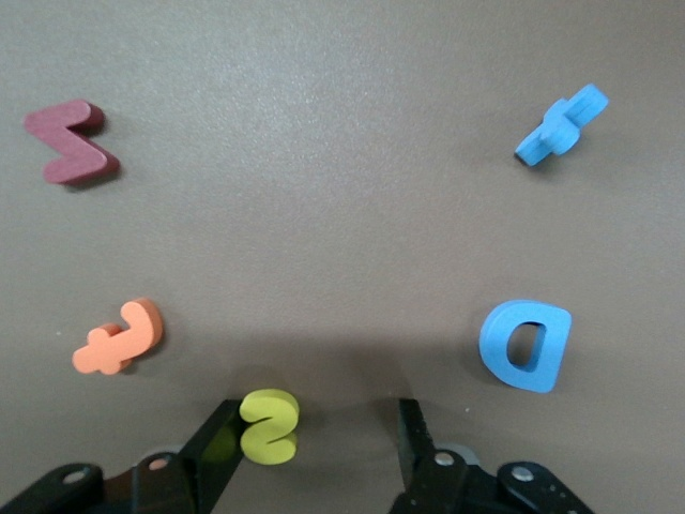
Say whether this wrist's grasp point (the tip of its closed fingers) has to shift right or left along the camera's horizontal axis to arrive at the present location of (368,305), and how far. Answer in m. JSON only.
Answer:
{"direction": "right", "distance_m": 0.019}

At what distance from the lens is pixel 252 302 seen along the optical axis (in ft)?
0.490

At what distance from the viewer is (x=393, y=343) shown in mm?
152

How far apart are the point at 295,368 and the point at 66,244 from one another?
0.093 m

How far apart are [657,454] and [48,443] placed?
0.230 m

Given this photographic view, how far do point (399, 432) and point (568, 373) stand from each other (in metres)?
0.068

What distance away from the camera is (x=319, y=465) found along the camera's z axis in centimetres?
15.5

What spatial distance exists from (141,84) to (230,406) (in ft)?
0.387

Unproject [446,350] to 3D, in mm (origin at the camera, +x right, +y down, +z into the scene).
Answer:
(37, 33, 153)

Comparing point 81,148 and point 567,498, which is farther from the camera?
point 81,148

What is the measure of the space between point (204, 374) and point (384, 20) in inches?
5.56

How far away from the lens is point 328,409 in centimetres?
15.3

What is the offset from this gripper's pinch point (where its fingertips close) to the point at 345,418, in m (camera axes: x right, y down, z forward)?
(0.010, -0.004, -0.010)

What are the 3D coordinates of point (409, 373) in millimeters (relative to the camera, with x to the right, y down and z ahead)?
(23, 41, 153)

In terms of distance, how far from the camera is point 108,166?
0.140 m

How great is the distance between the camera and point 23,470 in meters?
0.152

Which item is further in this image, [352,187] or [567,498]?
[352,187]

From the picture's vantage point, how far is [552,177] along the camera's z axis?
0.149m

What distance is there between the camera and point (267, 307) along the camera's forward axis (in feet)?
0.491

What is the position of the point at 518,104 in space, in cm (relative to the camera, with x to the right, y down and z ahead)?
(6.1, -5.6, 14.7)

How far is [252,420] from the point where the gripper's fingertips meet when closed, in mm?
30

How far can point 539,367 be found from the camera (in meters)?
0.145

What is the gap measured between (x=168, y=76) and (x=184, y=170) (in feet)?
0.107
